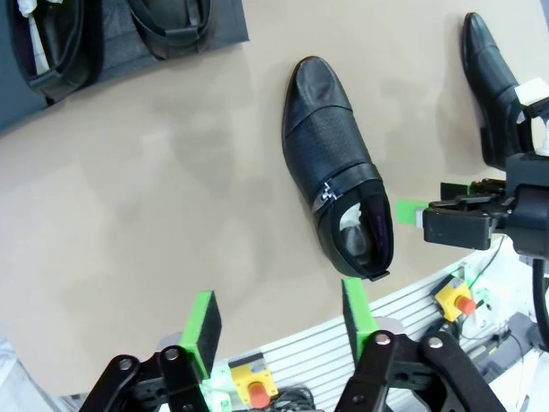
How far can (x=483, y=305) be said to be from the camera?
70.7 cm

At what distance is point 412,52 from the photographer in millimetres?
416

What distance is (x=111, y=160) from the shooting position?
13.85 inches

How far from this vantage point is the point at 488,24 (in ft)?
1.45

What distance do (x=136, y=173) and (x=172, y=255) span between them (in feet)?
0.36

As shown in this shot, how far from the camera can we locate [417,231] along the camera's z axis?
0.48 m

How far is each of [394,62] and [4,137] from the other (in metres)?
0.54

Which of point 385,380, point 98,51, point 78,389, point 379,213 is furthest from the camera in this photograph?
point 78,389

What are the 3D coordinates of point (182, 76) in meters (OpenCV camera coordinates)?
(-0.108, -0.152, 0.353)

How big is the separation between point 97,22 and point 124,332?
38.4 centimetres

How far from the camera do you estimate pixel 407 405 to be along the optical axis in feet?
2.56

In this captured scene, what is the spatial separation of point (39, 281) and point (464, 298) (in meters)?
0.81

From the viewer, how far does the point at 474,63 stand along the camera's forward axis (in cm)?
41.7

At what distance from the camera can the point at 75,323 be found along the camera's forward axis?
0.38 m

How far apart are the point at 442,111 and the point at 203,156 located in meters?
0.36

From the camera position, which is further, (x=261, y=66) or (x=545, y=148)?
(x=261, y=66)

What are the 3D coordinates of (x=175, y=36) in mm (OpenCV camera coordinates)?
(-71, -122, 206)

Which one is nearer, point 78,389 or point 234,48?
point 234,48

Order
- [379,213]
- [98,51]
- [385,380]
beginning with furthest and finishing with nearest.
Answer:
[379,213] > [98,51] > [385,380]

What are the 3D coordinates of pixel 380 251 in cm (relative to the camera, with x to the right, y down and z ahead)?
(12.4, 5.3, 36.6)

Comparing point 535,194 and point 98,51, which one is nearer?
point 535,194

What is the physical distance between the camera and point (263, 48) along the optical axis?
1.208ft

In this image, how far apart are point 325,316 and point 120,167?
352 mm
